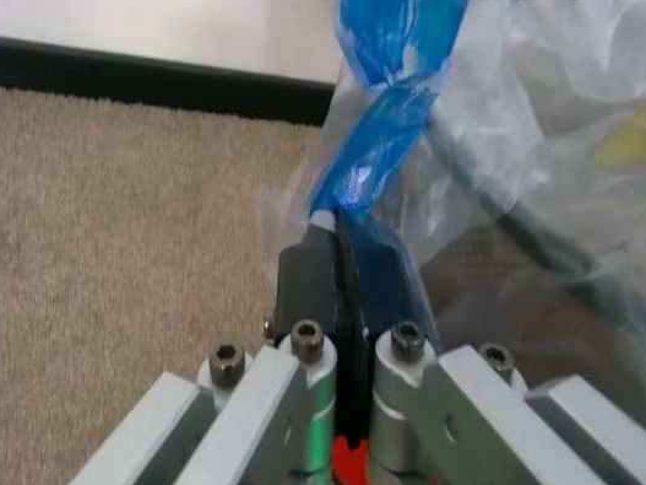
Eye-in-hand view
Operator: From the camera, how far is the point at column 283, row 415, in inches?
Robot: That's 2.8 inches.
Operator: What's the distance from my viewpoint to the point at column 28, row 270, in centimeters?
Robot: Looks like 34.9 centimeters.
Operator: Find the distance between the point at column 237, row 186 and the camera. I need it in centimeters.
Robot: 46.2 centimeters, roughly.
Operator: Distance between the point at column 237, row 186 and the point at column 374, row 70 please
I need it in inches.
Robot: ~14.0 inches
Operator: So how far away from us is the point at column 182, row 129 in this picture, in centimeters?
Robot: About 48.1 centimeters.
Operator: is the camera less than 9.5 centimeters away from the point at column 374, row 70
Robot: No
